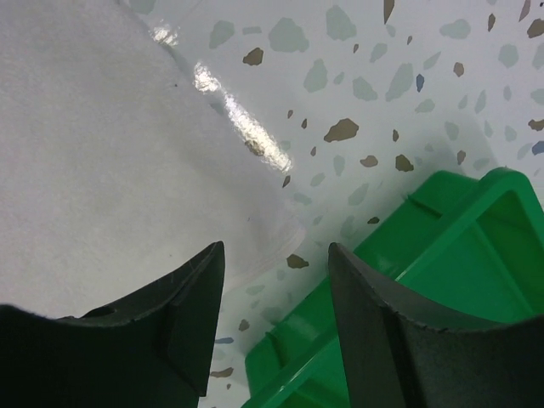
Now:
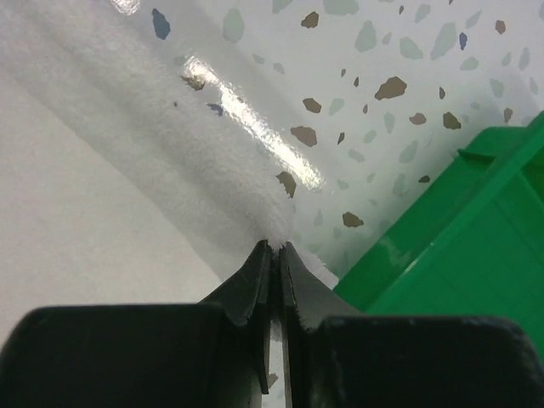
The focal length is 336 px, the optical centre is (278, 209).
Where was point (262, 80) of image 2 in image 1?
[198, 121]
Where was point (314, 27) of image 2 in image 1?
[257, 64]
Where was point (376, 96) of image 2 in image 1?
[326, 138]
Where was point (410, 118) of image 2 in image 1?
[361, 161]
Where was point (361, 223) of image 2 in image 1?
[306, 264]
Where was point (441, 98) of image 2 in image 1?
[394, 140]
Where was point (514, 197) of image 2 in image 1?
[462, 236]
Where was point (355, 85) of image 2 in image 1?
[303, 127]
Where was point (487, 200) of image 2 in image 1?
[429, 261]
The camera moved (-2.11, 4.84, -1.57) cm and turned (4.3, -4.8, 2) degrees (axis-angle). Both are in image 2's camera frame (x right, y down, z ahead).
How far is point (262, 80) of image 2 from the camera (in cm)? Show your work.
Match in image 1: (198, 121)
Lens distortion: small
Corrected for the turn = (198, 121) rotated by (-4.3, 4.8, -2) degrees = (226, 151)
Shift in y = 151 - 80 = 71 px
Pixels from centre = 151 - 209 = -58 px
Depth = (focal length * move down - pixels from centre * move ahead) / shift = (336 * 4.84 - (-58) * (-1.57)) / 71 = (1626.24 - 91.06) / 71 = 1535.18 / 71 = 21.6 cm
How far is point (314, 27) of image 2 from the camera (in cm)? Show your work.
Match in image 1: (257, 64)
Lens distortion: small
Corrected for the turn = (257, 64) rotated by (-4.3, 4.8, -2) degrees = (281, 94)
Shift in y = 94 - 27 = 67 px
Pixels from centre = 94 - 209 = -115 px
Depth = (focal length * move down - pixels from centre * move ahead) / shift = (336 * 4.84 - (-115) * (-1.57)) / 67 = (1626.24 - 180.55) / 67 = 1445.69 / 67 = 21.6 cm
